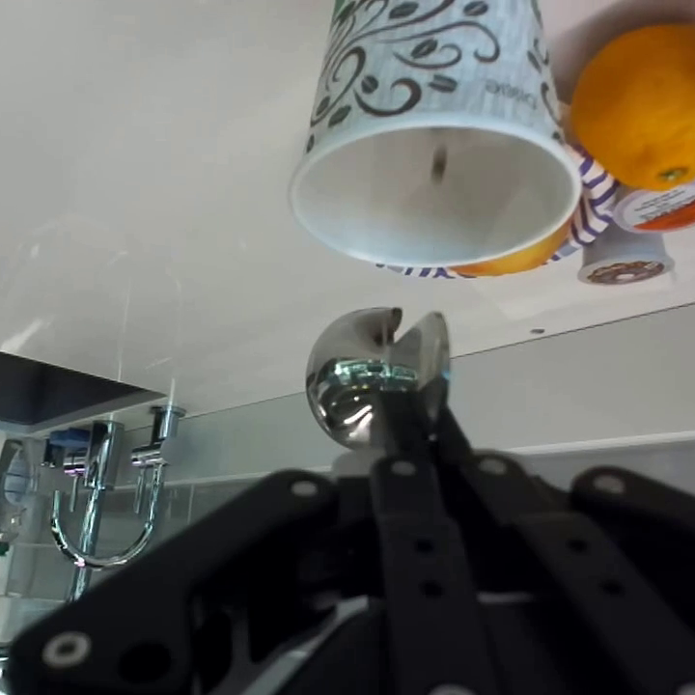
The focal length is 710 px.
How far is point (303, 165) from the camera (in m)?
0.201
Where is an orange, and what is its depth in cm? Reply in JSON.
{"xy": [658, 90], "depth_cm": 26.8}
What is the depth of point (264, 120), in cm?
36.1
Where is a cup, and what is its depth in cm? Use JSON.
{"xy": [435, 181], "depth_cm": 24.9}
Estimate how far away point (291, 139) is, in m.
0.373
